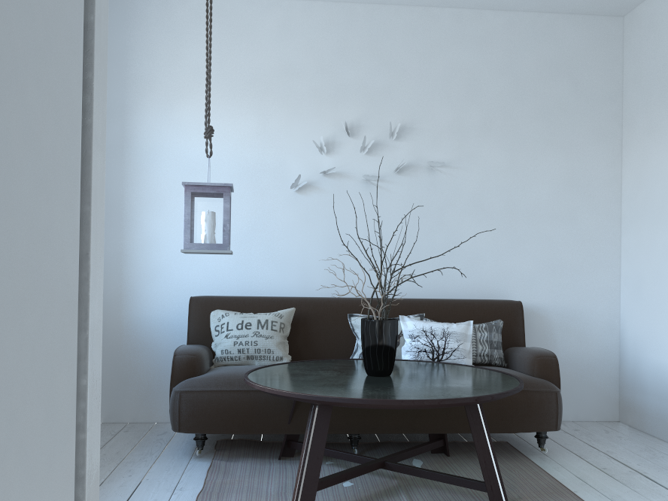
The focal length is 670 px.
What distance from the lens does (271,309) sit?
4.16m

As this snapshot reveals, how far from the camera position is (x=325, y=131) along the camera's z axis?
4.48 meters

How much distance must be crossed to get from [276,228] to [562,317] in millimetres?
2046

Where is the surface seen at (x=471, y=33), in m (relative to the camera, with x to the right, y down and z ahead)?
(0.94, -1.48, 4.58)

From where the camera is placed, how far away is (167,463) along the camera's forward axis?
3379 mm

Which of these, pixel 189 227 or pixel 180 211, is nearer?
pixel 189 227

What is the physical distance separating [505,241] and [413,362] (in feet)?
4.38

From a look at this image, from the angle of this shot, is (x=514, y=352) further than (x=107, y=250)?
No

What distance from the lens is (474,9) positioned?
15.1 feet

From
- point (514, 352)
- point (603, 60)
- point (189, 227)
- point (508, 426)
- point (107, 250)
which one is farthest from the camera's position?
point (603, 60)

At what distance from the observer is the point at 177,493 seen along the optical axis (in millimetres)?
2914

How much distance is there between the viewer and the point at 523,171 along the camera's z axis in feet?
15.0

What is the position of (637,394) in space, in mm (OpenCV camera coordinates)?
(1993, 946, 4321)

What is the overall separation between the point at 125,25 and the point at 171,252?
59.5 inches

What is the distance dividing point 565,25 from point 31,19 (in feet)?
15.4

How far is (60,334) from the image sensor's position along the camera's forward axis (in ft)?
1.96

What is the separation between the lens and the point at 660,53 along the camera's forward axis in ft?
13.7

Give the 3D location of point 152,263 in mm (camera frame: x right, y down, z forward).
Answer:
(-1184, 87, 4368)

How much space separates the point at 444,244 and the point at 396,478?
6.01 feet

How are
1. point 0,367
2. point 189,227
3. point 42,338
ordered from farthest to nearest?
point 189,227 → point 42,338 → point 0,367

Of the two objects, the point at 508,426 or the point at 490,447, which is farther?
the point at 508,426

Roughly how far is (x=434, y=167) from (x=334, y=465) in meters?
2.13

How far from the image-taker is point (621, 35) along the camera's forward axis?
466 centimetres
